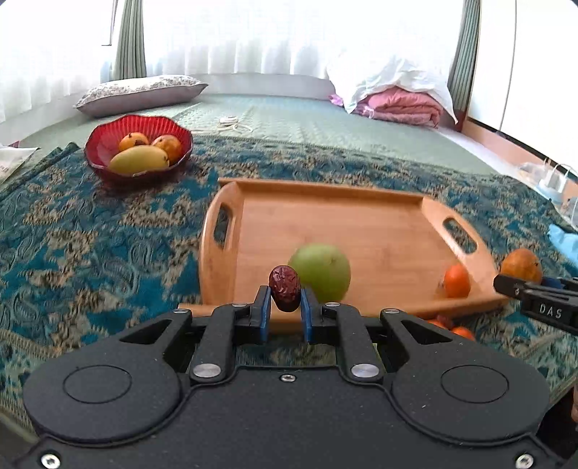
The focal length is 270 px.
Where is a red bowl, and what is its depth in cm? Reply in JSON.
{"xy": [101, 147], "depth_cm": 40.7}
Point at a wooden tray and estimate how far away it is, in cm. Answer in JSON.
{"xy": [396, 243], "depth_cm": 34.2}
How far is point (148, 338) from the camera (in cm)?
7.7
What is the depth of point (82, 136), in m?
0.717
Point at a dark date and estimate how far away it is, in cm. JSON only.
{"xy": [284, 279], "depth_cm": 14.4}
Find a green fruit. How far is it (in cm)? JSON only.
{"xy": [322, 267], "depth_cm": 21.1}
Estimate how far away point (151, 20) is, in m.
1.181
